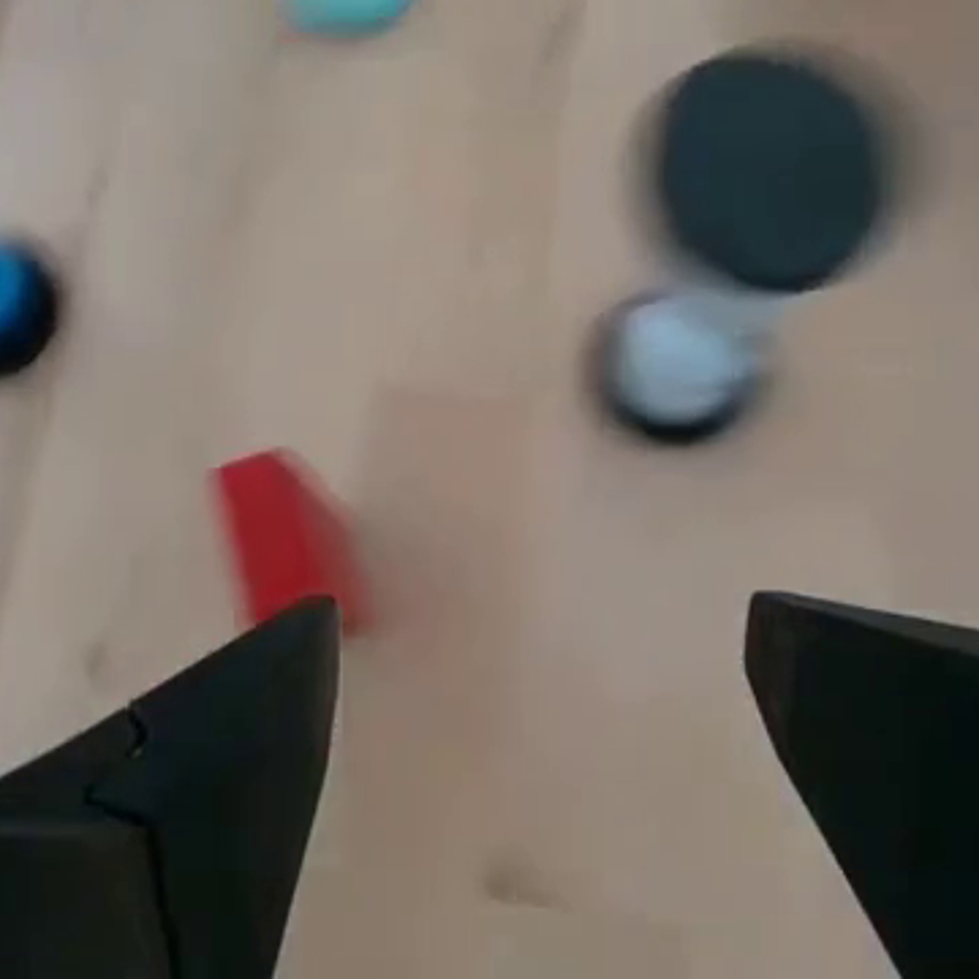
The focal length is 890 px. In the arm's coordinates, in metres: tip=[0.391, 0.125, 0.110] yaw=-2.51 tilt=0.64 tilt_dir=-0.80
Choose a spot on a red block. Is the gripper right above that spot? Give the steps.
Red block: at (289, 534)
Where the gripper would land: (557, 687)
Offset right in the image ≈ -0.054 m
Offset up in the image ≈ 0.027 m
Image right, in the arm's axes = (cos(yaw), sin(yaw)) = (cos(-2.51), sin(-2.51)) = (-0.807, -0.590)
Image up, in the arm's axes = (-sin(yaw), cos(yaw)) = (0.590, -0.807)
Move = offset right * image right + offset up * image up = -0.054 * (-0.807, -0.590) + 0.027 * (0.590, -0.807) = (0.060, 0.010) m
Goal = tip + move = (0.391, 0.125) + (0.060, 0.010) = (0.451, 0.135) m
Length of the move = sqrt(0.060^2 + 0.010^2) = 0.061 m
Lined up (within 0.02 m)? 0.061 >= 0.02, so no
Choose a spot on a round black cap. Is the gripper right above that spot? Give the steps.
Round black cap: at (773, 148)
Where the gripper would land: (557, 687)
Offset right in the image ≈ 0.039 m
Offset up in the image ≈ 0.085 m
Image right, in the arm's axes = (cos(yaw), sin(yaw)) = (cos(-2.51), sin(-2.51)) = (-0.807, -0.590)
Image up, in the arm's axes = (-sin(yaw), cos(yaw)) = (0.590, -0.807)
Move = offset right * image right + offset up * image up = 0.039 * (-0.807, -0.590) + 0.085 * (0.590, -0.807) = (0.019, -0.092) m
Goal = tip + move = (0.391, 0.125) + (0.019, -0.092) = (0.410, 0.033) m
Length of the move = sqrt(0.019^2 + (-0.092)^2) = 0.094 m
Lined up (within 0.02 m)? 0.094 >= 0.02, so no
